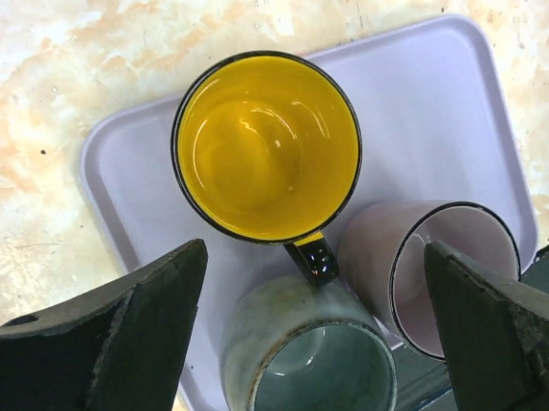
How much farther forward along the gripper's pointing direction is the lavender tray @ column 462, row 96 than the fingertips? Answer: 18.0 centimetres in the pointing direction.
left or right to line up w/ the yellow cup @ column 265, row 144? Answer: That's left.
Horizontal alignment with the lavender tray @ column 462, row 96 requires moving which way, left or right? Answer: Right!
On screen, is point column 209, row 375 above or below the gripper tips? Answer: Point column 209, row 375 appears below the gripper tips in the 2D image.
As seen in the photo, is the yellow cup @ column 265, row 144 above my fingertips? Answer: Yes.
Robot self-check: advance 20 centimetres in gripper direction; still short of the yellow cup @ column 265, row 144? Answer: No.
